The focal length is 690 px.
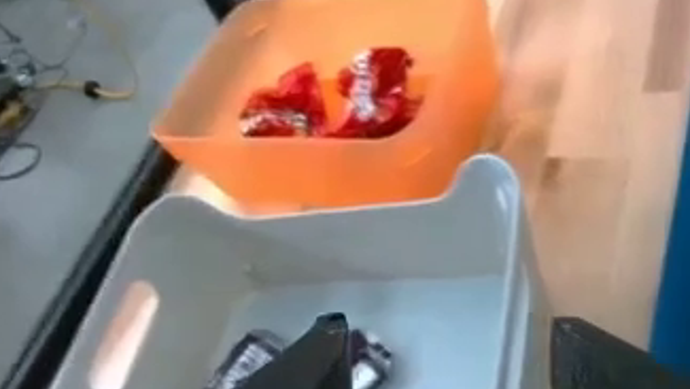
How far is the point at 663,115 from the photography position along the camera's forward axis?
0.34 meters

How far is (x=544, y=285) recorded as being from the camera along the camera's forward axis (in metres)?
0.30

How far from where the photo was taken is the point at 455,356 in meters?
0.30

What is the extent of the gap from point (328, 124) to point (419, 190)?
11.5cm

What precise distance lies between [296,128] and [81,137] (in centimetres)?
228.3

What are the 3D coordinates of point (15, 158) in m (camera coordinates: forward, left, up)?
(2.660, 1.227, 0.132)

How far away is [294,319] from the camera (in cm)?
35.8

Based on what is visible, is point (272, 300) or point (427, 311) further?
point (272, 300)

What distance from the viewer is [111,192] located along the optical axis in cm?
221.6

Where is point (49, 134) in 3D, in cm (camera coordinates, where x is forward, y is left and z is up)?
(265.2, 109.7, 21.9)

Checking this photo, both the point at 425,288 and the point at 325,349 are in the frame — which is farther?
the point at 425,288

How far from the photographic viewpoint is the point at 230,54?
47.3cm

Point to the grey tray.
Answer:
(502,241)

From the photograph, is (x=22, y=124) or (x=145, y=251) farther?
(x=22, y=124)

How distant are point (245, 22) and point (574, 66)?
220 millimetres

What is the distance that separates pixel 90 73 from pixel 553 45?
270.9 centimetres

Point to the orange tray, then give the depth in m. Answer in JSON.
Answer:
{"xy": [436, 26], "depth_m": 0.407}

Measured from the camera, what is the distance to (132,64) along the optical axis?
2721 millimetres

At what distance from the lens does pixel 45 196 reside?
2381 millimetres
